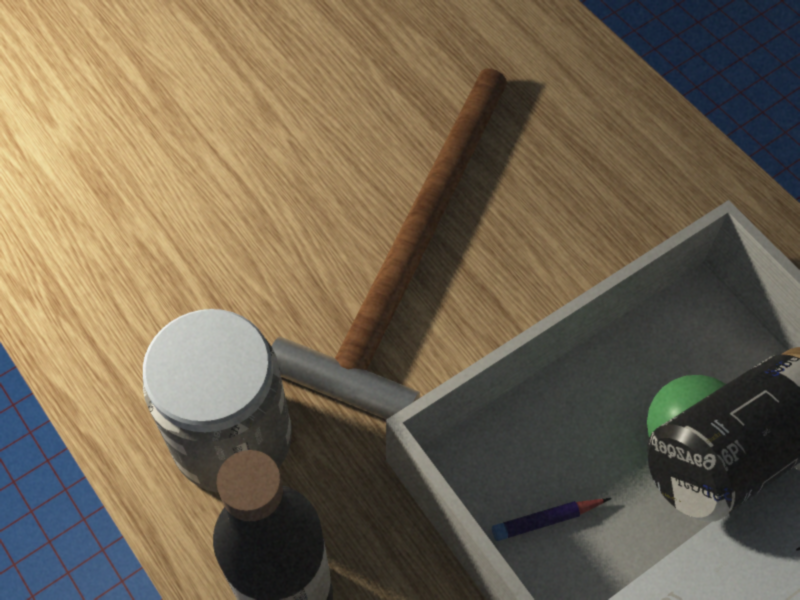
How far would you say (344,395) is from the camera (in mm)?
769

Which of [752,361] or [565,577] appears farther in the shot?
[752,361]

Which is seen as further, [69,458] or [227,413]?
[69,458]

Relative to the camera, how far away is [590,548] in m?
0.735

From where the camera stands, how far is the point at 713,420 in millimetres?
639

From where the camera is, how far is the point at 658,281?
2.649 ft

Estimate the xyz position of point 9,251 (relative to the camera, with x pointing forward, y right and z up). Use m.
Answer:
(0.846, -0.304, 0.038)

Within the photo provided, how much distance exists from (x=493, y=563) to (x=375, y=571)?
105 mm

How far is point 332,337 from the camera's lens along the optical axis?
0.813 metres

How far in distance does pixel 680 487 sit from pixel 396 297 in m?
0.257

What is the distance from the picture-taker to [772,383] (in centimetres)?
66.5

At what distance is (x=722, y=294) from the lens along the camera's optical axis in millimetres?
830

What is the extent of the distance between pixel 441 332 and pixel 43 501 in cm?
92.7

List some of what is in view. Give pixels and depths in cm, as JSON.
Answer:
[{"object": "jar", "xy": [215, 393], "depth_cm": 65.7}, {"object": "pen", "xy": [544, 518], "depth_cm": 73.4}]

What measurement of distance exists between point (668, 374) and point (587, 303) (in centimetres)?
10.1

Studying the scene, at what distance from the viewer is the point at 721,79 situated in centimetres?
190.5

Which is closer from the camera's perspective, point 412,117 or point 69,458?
point 412,117

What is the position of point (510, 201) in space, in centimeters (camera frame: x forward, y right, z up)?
(87.3, 8.9, 7.9)
